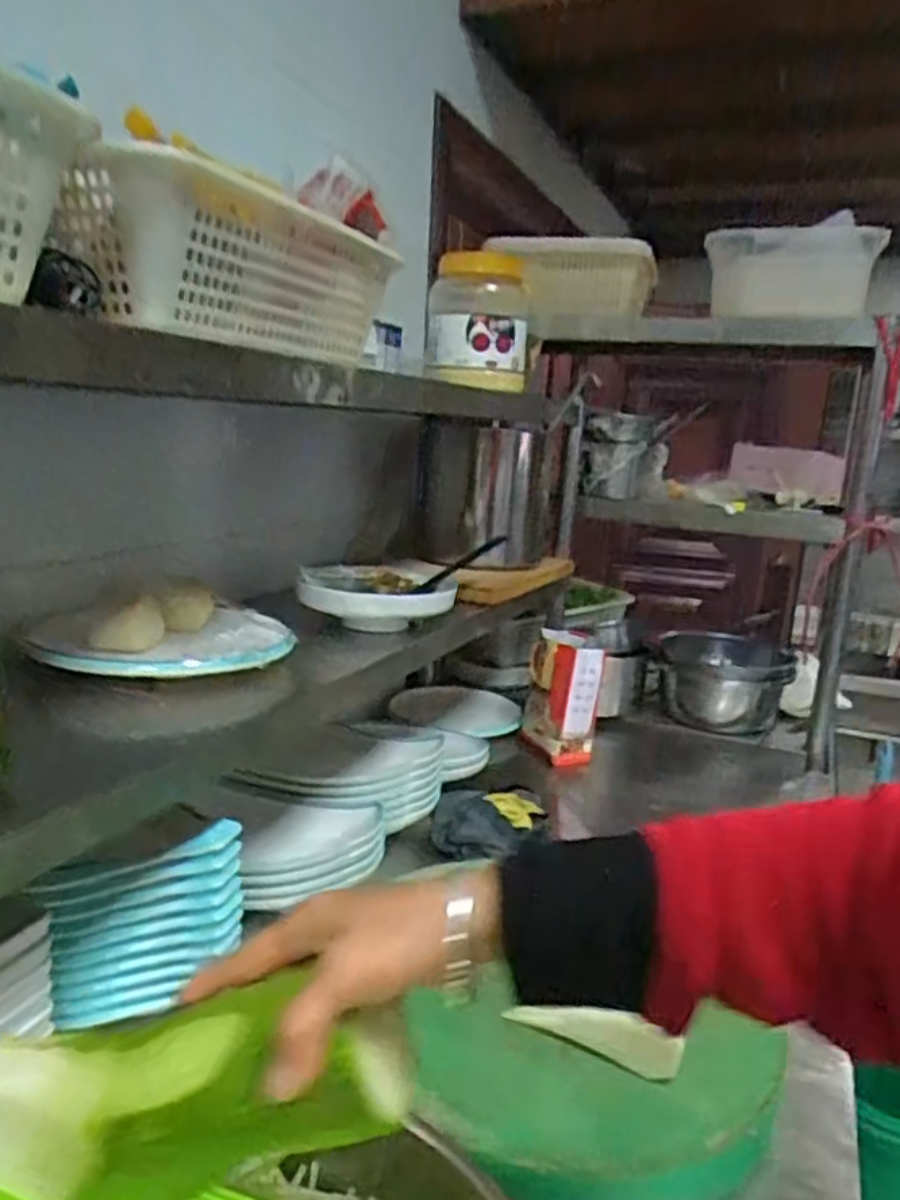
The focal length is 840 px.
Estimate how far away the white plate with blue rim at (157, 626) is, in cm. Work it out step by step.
Edge pixels: (25, 654), (282, 622)
Physical size: about 25.7 cm
Size in pixels = sqrt((282 - 25)^2 + (654 - 622)^2) = 259 px
Distance = focal length * physical size / size in pixels = 840 * 25.7 / 259 = 83.4 cm
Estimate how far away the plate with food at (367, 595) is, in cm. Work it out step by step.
Edge pixels: (296, 598), (454, 601)
Physical size: about 19.8 cm
Size in pixels = sqrt((454 - 296)^2 + (601 - 598)^2) = 158 px
Distance = focal length * physical size / size in pixels = 840 * 19.8 / 158 = 105.3 cm
